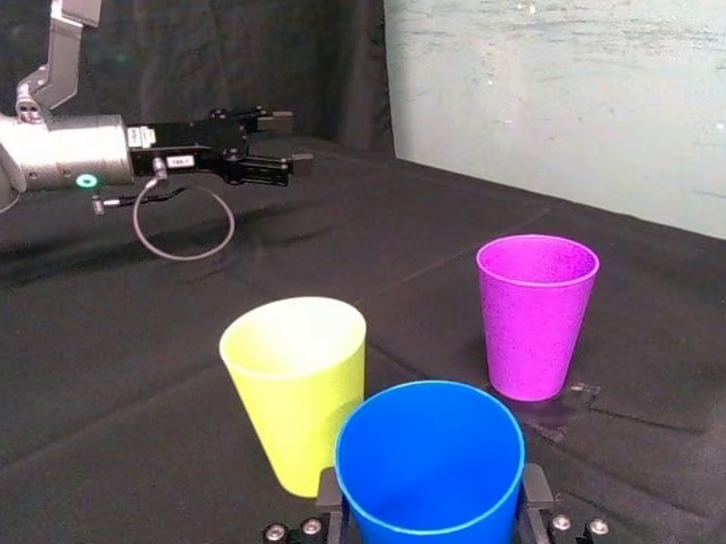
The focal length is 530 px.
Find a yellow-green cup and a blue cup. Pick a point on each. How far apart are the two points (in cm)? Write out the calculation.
Yellow-green cup: pixel (291, 354), depth ~ 26.3 cm
Blue cup: pixel (430, 451), depth ~ 19.2 cm
Difference in the image plane ~ 7.2 cm
Depth difference = 26.3 - 19.2 = 7.1 cm
Distance = sqrt(difference in the image plane**2 + depth difference**2) = sqrt(7.2**2 + 7.1**2) = 10.1 cm
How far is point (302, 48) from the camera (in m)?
0.898
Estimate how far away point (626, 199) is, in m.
0.807
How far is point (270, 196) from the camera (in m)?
0.658
